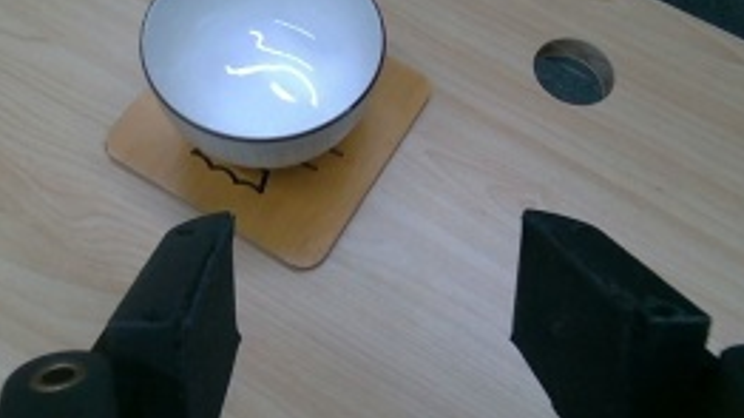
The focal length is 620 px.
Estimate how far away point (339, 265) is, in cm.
32.0
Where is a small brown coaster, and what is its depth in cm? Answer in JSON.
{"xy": [293, 203], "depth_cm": 33.0}
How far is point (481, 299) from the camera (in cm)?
31.6
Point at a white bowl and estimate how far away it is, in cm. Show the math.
Position in the image: (262, 49)
Endpoints: (143, 56), (381, 56)
Size in pixels = 381 − 143 = 238 px
Real size ≈ 11.0 cm
Depth = focal length × real size ÷ size in pixels = 620 × 11.0 ÷ 238 = 28.7 cm
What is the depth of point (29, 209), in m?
0.33
